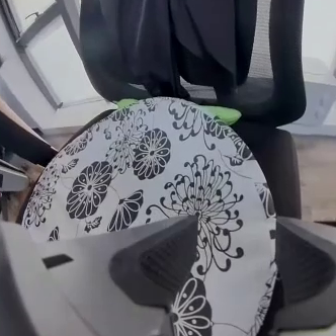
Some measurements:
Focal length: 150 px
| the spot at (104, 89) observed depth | 37.7 centimeters. |
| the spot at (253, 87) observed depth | 17.2 centimeters. |
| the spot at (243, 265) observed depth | 11.8 centimeters. |
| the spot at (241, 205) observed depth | 13.9 centimeters. |
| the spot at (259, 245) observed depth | 11.6 centimeters. |
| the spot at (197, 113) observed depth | 20.2 centimeters. |
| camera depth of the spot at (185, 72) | 21.4 centimeters. |
